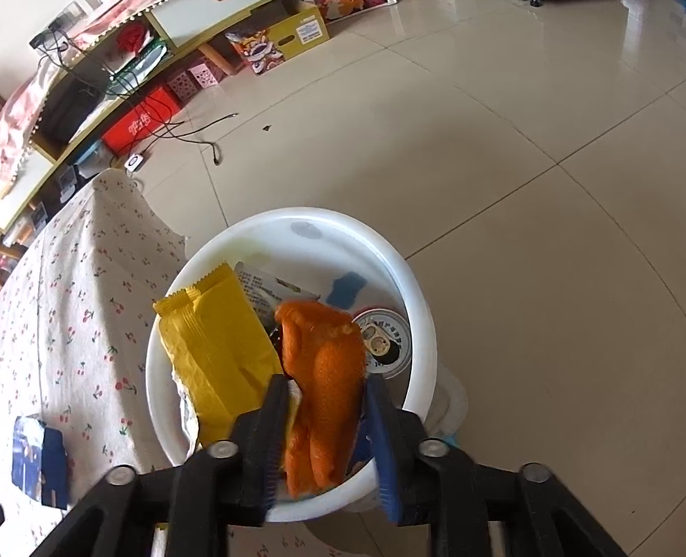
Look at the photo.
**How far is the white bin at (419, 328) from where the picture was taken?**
That's 16.2 centimetres.

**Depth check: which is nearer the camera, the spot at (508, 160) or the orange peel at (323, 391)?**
Going with the orange peel at (323, 391).

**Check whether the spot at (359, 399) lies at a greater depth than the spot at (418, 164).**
no

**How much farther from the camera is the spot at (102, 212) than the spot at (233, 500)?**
Close to 25.4 centimetres.

